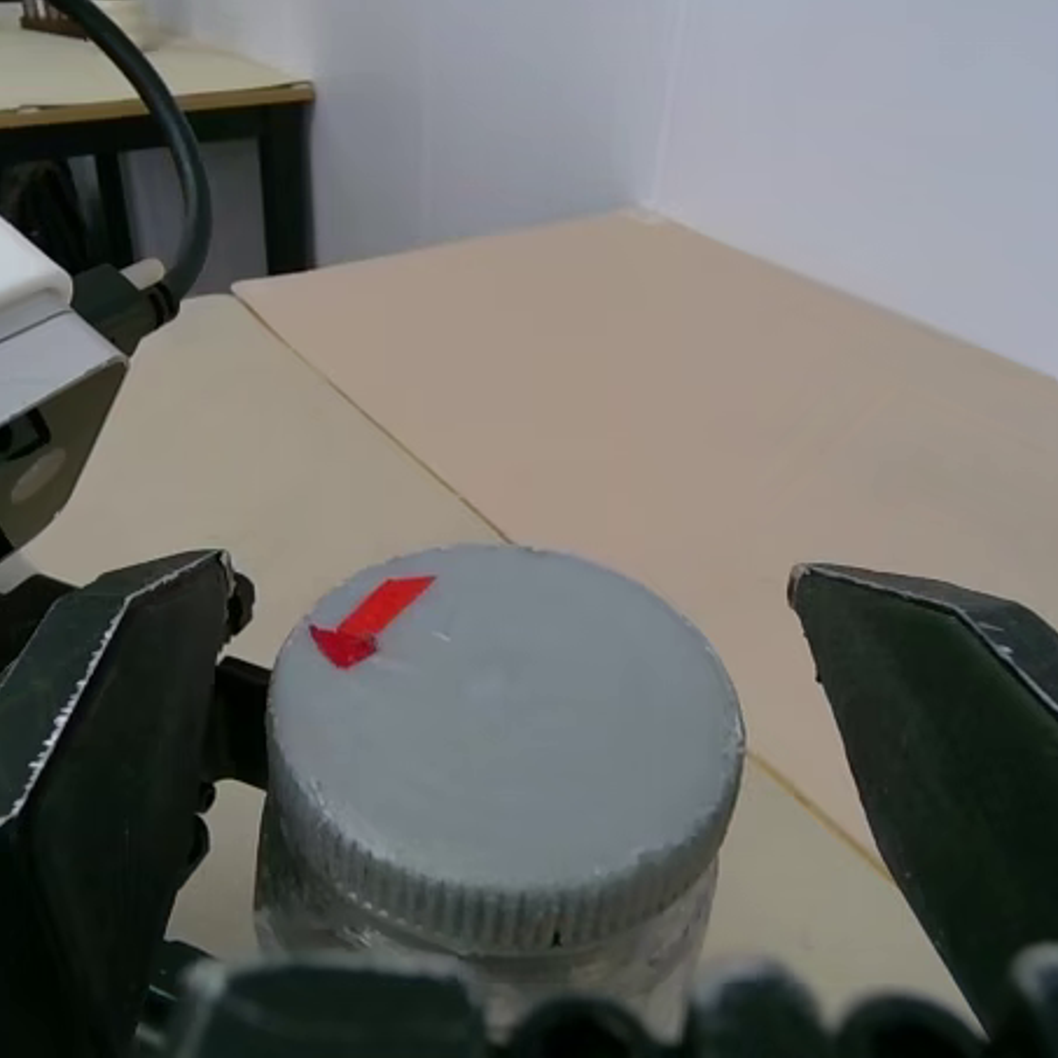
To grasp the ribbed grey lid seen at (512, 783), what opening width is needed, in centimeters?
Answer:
4.4 cm.
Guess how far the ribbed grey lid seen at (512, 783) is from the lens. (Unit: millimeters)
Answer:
78 mm.
